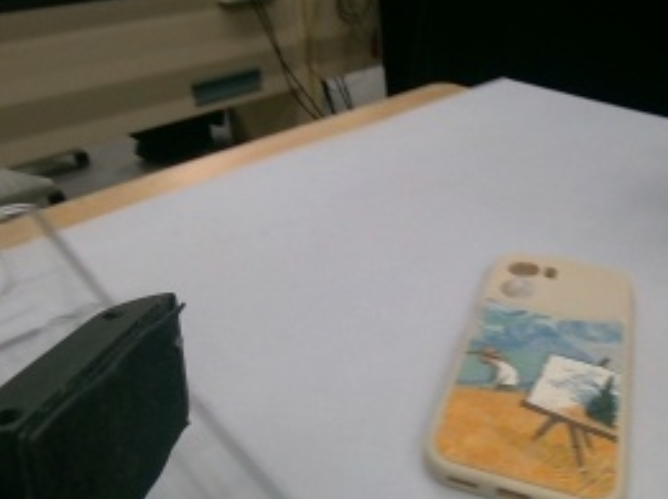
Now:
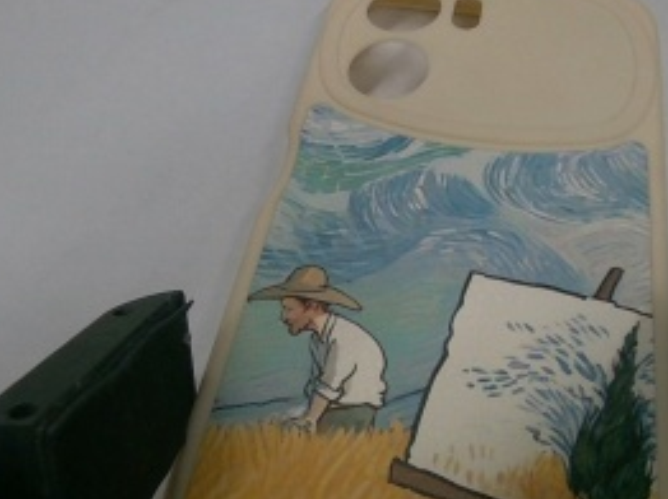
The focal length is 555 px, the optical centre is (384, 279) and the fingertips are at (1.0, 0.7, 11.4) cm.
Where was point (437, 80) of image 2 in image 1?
[538, 294]
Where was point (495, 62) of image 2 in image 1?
[563, 290]
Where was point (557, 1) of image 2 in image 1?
[589, 271]
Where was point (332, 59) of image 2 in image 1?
[494, 284]
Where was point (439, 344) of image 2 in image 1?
[538, 371]
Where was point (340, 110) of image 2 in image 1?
[499, 301]
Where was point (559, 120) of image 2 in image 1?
[588, 311]
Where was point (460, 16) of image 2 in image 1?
[547, 273]
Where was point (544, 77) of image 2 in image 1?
[582, 297]
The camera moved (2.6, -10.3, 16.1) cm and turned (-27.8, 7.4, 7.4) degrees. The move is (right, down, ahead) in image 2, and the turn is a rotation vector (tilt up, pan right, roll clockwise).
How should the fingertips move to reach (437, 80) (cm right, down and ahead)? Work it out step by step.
Same point in image 1: (538, 294)
Lens distortion: small
With the camera's turn undone = (538, 294) rotated by (27.8, -7.4, -7.4) degrees = (458, -9)
Parallax in y = -9 - 80 = -89 px
Pixels from centre = -9 - 279 = -288 px
Depth = (focal length · move down - pixels from centre · move ahead) / parallax = (555 · (-10.3) - (-288) · 16.1) / (-89) = (-5716.5 - (-4636.8)) / (-89) = -1079.7 / (-89) = 12.1 cm
Right of the camera = (x - centre x) · depth / focal length = (437 - 384) · 12.1 / 555 = 1.2 cm
Down from the camera = (y - centre y) · depth / focal length = (80 - 279) · 12.1 / 555 = -4.3 cm
Offset = (right, down, depth) - fingertips = (1.2, -4.3, 12.1) - (1.0, 0.7, 11.4) = (0.2, -5.0, 0.7) cm
If I closed now, would that point be between the fingertips? no
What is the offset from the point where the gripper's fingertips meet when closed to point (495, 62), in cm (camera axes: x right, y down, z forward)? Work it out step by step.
Same point in image 1: (563, 290)
Lens distortion: small
With the camera's turn undone = (563, 290) rotated by (27.8, -7.4, -7.4) degrees = (484, -17)
Parallax in y = -17 - 62 = -79 px
Pixels from centre = -17 - 279 = -296 px
Depth = (focal length · move down - pixels from centre · move ahead) / parallax = (555 · (-10.3) - (-296) · 16.1) / (-79) = (-5716.5 - (-4765.6)) / (-79) = -950.9 / (-79) = 12.0 cm
Right of the camera = (x - centre x) · depth / focal length = (495 - 384) · 12.0 / 555 = 2.4 cm
Down from the camera = (y - centre y) · depth / focal length = (62 - 279) · 12.0 / 555 = -4.7 cm
Offset = (right, down, depth) - fingertips = (2.4, -4.7, 12.0) - (1.0, 0.7, 11.4) = (1.4, -5.4, 0.6) cm
If I closed now, would that point be between the fingertips? no
